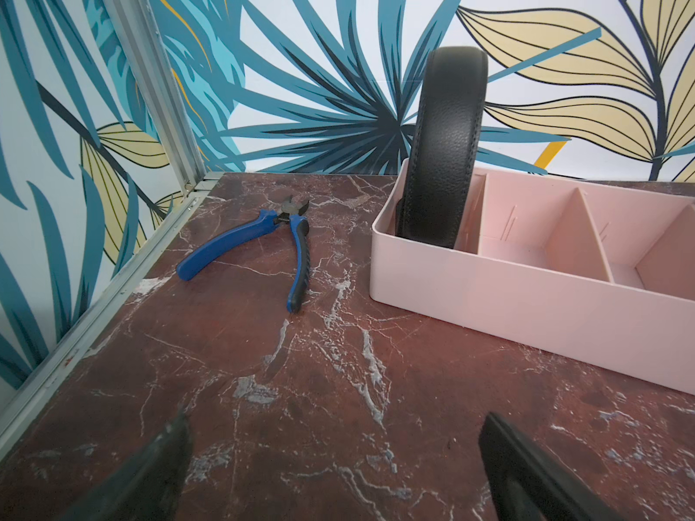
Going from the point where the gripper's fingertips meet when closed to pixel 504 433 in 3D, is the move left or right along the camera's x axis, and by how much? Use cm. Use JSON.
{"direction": "right", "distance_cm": 4.7}

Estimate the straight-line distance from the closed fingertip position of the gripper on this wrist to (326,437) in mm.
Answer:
99

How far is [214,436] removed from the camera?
17.8 centimetres

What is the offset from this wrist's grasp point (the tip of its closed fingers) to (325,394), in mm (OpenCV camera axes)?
(-12, 34, 102)

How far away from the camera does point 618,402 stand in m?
0.195

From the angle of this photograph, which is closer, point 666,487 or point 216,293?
point 666,487

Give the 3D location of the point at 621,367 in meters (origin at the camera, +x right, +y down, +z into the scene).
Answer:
(0.184, 0.068, 0.204)

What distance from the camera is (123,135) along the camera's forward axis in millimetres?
346

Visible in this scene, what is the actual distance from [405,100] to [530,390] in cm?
33.2

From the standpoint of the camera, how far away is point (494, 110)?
1.250 ft

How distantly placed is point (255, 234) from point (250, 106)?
0.200m

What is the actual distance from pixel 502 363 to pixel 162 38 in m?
0.496

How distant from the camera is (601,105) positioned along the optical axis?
1.216 ft

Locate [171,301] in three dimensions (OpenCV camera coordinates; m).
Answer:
(-0.157, 0.034, 0.253)

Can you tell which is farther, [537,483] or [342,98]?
[342,98]

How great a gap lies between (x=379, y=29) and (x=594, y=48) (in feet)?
0.789

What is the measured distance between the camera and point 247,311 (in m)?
0.245

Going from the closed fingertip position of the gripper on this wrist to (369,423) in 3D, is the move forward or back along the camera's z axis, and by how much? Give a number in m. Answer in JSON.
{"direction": "forward", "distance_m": 0.089}

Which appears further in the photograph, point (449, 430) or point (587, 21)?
point (587, 21)

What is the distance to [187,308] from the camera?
247 millimetres

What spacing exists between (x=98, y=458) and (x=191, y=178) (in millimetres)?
368

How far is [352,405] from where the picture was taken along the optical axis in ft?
0.631

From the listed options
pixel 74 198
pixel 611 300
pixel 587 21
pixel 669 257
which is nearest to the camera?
pixel 611 300

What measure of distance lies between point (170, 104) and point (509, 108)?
0.441 metres

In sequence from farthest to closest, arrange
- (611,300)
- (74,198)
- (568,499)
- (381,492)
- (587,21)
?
1. (587,21)
2. (74,198)
3. (611,300)
4. (381,492)
5. (568,499)

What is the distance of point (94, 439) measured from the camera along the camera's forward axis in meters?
0.177

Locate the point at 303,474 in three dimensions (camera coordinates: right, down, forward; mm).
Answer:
(-25, 114, 165)
